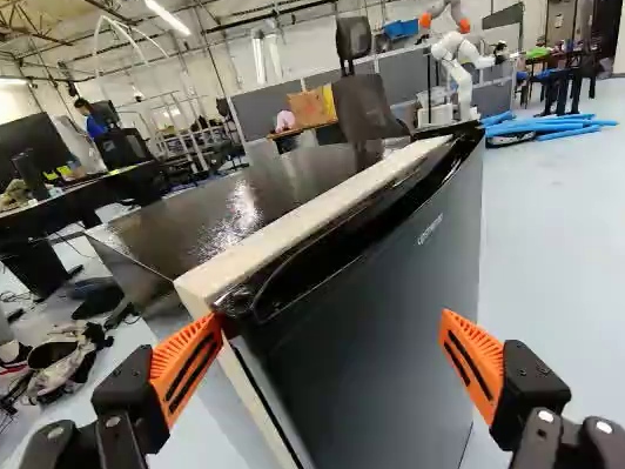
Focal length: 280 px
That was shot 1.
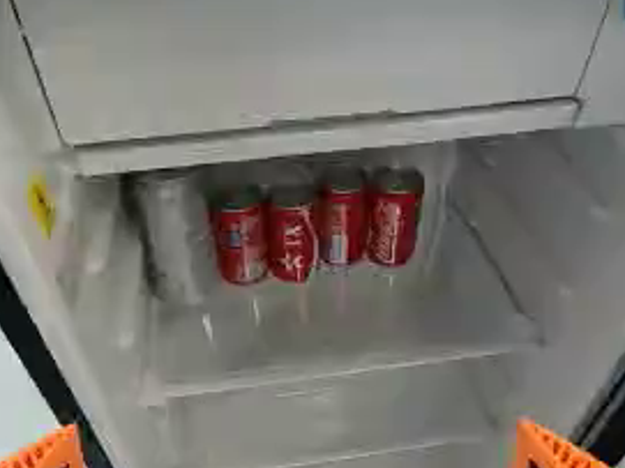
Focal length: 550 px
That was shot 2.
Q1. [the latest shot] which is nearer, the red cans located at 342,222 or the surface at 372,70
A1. surface at 372,70

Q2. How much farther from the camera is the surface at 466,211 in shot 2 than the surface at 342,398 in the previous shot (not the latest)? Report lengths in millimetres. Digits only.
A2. 468

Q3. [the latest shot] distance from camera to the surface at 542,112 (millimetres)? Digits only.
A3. 393

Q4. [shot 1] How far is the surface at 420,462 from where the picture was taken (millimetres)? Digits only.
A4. 393

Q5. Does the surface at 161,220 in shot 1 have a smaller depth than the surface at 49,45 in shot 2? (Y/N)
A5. N

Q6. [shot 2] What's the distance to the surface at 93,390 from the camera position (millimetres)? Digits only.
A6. 368

